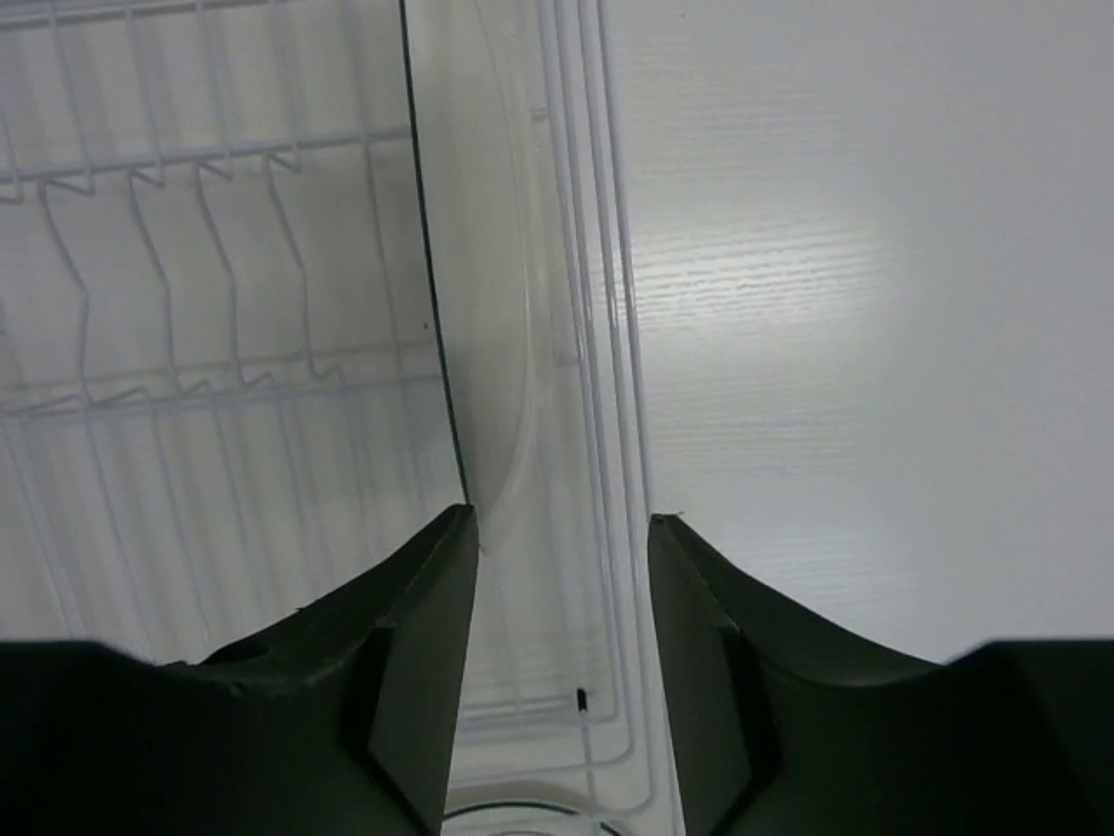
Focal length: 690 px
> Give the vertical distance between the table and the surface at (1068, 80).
Its height is 0 mm.
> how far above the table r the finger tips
The tips are 198 mm up.
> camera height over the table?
It's 339 mm up.
